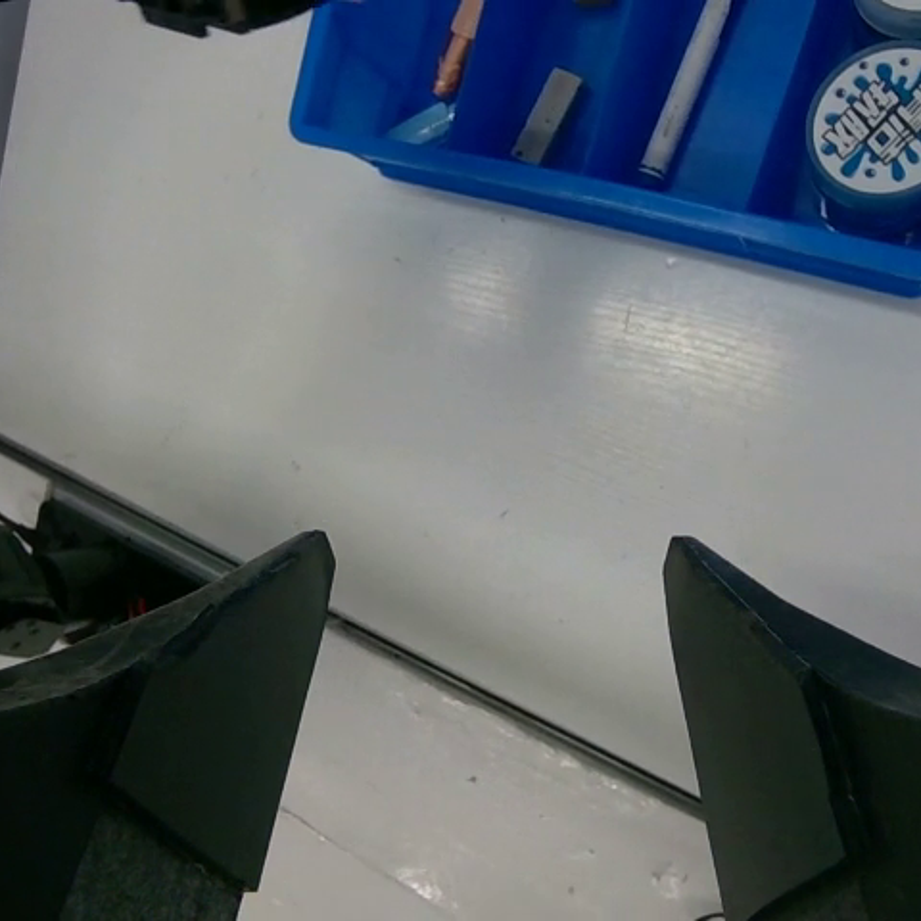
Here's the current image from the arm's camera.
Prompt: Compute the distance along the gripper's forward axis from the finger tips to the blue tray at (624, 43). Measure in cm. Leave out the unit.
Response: 30.6

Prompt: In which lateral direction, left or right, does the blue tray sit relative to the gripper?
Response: right

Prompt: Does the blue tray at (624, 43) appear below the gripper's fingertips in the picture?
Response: no

